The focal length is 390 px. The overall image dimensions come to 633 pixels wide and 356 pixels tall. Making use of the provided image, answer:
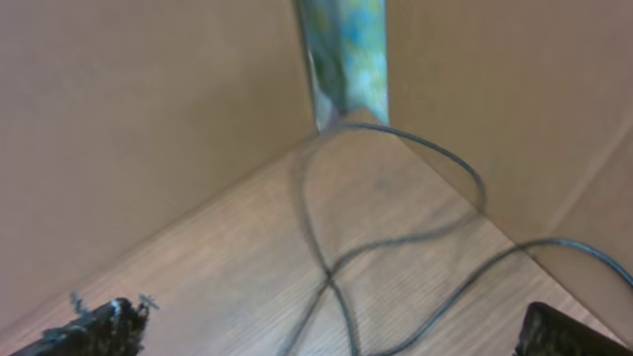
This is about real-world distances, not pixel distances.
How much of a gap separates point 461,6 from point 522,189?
158 millimetres

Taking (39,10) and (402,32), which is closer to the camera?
(39,10)

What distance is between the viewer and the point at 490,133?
0.313 m

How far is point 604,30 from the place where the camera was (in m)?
0.194

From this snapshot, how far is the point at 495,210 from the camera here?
0.366 metres

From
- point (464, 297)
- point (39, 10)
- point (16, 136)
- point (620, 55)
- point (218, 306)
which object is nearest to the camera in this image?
point (620, 55)

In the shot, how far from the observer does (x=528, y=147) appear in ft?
0.932

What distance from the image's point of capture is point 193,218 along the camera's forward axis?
44.2 centimetres

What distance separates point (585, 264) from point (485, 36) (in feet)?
0.671

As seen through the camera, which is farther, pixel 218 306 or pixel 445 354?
pixel 218 306

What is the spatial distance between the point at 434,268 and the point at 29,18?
0.362 meters

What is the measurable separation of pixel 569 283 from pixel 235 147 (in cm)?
34.4

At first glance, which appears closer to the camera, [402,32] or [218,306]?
[402,32]

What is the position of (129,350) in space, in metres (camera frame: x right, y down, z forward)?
(-0.041, 0.038, 0.087)

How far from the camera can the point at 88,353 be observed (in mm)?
74

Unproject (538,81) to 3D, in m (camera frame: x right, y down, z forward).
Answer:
(0.146, -0.063, 0.246)

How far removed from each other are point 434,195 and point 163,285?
11.72 inches

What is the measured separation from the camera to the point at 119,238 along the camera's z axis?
1.315 feet

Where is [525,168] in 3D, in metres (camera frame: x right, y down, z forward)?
(0.167, -0.008, 0.301)

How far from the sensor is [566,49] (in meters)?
0.217

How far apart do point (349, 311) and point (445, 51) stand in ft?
0.798

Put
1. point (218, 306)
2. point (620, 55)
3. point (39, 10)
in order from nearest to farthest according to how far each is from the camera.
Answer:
point (620, 55) → point (39, 10) → point (218, 306)

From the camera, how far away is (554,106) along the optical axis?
245 mm
